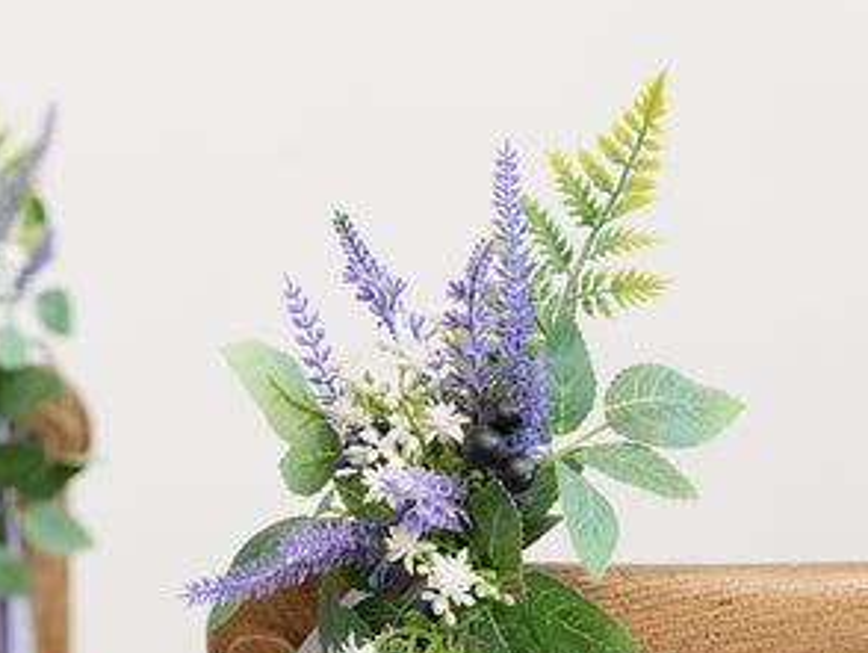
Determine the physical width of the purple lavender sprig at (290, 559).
16 millimetres.

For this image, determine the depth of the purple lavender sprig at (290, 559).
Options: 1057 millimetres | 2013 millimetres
1057 millimetres

